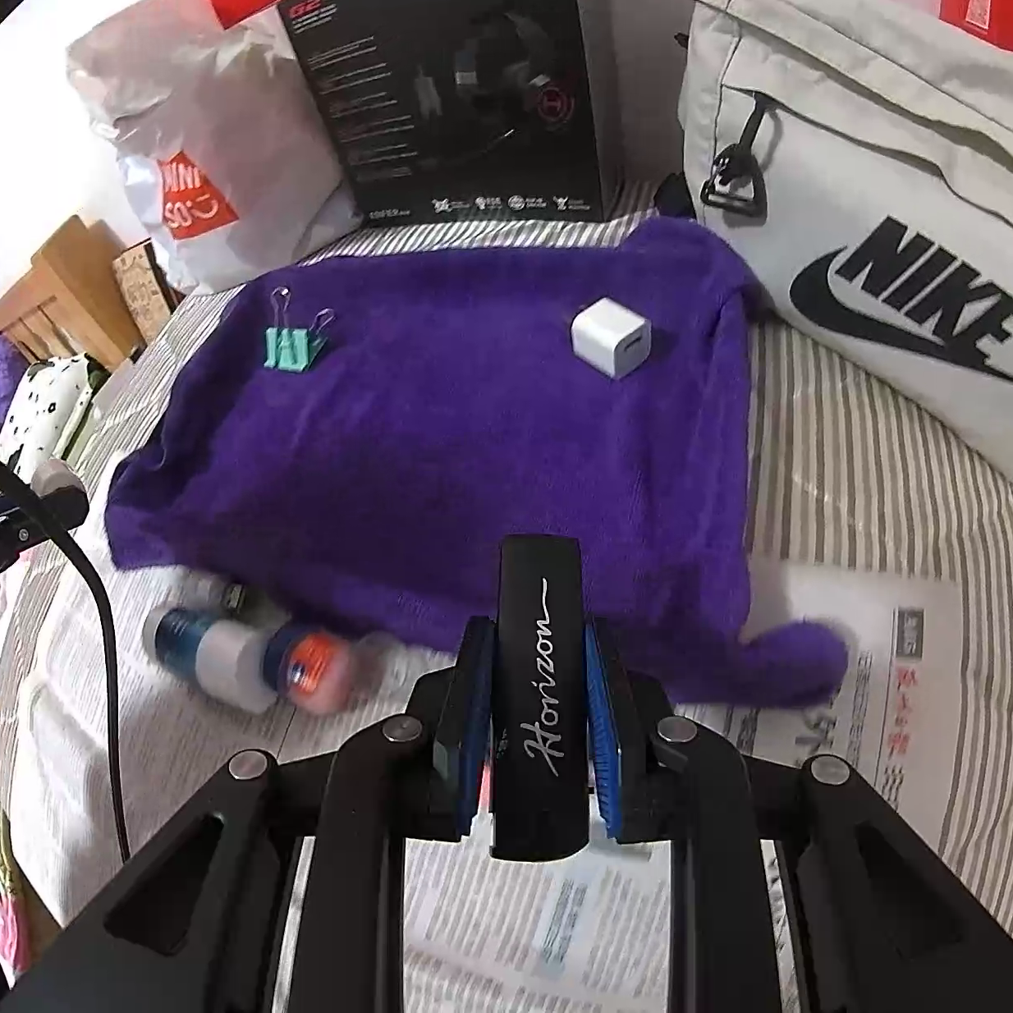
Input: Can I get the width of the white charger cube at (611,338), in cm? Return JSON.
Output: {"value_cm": 4.1}
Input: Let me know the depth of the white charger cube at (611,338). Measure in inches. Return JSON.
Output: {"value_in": 8.9}
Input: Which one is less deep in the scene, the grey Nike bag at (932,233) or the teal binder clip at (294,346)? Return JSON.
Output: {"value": "grey Nike bag"}
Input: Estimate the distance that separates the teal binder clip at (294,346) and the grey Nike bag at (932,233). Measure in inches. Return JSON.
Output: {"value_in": 14.0}
